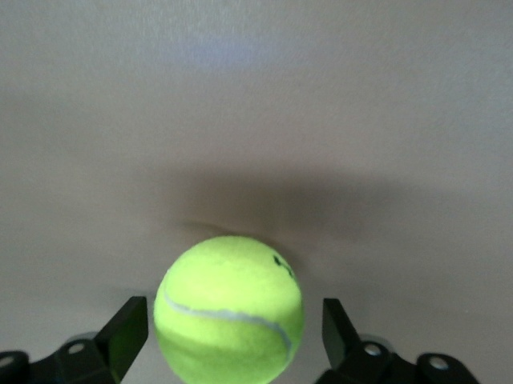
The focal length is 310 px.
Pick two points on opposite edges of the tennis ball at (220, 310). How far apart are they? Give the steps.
Physical size ≈ 6.2 cm
Edge pixels: (154, 310), (302, 310)
Size in the image = 302 − 154 = 148 px
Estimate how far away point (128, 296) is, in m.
0.162
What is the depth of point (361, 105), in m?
0.138
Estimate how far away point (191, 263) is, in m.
0.127
